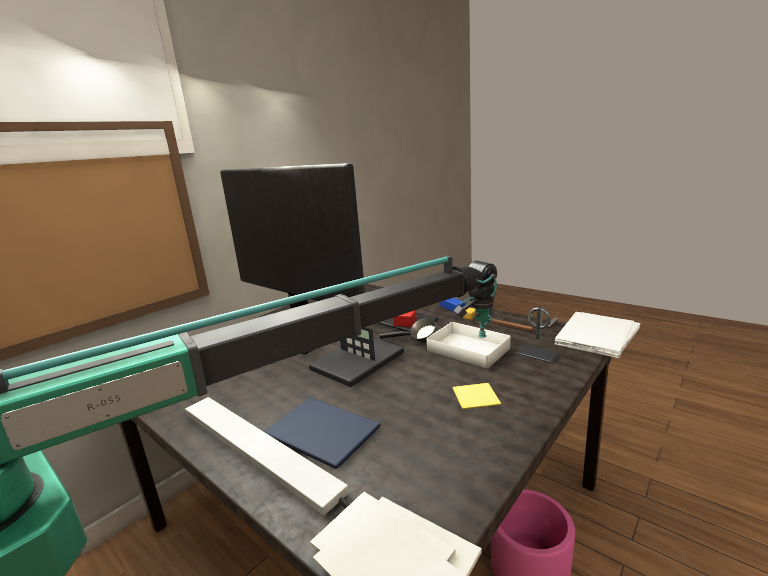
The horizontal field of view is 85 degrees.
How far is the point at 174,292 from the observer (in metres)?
1.88

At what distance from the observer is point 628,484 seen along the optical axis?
6.197 ft

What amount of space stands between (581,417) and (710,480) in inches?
23.96

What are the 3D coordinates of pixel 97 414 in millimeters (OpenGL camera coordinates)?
(-444, -196, -653)

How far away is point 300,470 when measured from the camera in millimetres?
1030

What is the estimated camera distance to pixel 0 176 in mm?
1391

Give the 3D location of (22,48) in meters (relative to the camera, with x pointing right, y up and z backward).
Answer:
(-1.187, 0.786, -1.383)

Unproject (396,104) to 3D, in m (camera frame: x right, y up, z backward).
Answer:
(0.084, 1.233, -2.831)

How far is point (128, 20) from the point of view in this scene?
1.59 m

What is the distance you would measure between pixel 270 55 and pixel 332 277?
1.27 meters

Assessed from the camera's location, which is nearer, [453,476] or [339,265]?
[453,476]

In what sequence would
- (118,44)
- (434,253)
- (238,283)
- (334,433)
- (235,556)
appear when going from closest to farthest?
(334,433) < (118,44) < (235,556) < (238,283) < (434,253)

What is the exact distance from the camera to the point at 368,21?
252.9 centimetres

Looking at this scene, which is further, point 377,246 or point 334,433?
point 377,246

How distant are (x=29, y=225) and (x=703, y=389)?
3.42m

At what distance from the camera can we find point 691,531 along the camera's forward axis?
164.8cm

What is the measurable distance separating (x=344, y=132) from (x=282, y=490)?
2.07m

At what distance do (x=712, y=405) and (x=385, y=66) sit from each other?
279.5cm

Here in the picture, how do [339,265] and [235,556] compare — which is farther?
[235,556]

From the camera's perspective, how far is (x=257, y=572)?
1.62m

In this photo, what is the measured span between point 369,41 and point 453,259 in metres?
1.83

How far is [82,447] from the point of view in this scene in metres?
1.71

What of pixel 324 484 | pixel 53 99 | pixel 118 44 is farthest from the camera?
pixel 118 44
